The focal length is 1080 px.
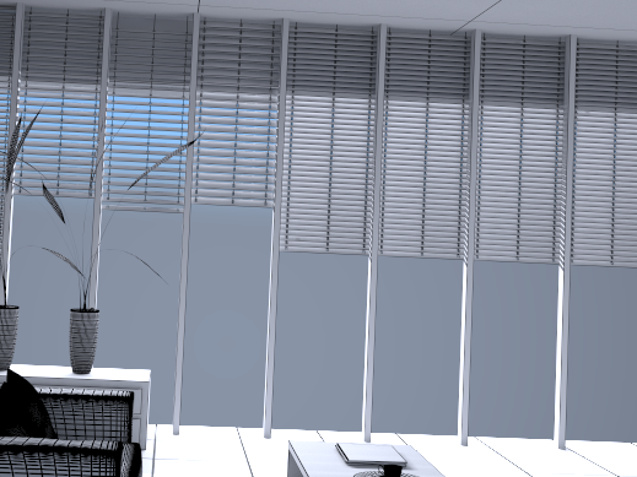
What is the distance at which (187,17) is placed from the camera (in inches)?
314

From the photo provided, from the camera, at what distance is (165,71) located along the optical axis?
7.89m

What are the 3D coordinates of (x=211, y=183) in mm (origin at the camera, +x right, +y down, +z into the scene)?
(-790, -410, 7950)

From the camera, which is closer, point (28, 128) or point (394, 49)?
point (28, 128)

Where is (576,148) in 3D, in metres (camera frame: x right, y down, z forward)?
(1.93, -0.68, 8.31)

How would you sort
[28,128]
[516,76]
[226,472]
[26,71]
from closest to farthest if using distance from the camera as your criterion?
[226,472], [28,128], [26,71], [516,76]

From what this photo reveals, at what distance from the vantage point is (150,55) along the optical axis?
25.8 ft

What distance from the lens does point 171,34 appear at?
26.5ft

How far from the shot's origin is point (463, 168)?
27.0 ft

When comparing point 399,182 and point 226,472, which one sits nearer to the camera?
point 226,472

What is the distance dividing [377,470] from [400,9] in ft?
11.5

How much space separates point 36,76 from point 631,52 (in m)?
4.49

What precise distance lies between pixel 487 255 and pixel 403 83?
143cm

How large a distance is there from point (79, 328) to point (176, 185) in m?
1.30

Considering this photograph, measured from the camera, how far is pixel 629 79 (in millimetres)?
8366

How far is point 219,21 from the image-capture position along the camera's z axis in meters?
8.08

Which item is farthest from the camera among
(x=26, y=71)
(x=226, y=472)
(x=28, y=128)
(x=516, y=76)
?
(x=516, y=76)

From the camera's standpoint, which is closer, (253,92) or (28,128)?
(28,128)

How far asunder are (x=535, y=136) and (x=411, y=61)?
1.09 m

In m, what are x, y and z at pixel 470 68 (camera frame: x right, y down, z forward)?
(1.13, -1.28, 8.15)

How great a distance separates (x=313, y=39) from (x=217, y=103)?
865 millimetres

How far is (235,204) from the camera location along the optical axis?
26.1ft

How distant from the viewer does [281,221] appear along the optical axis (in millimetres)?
8010
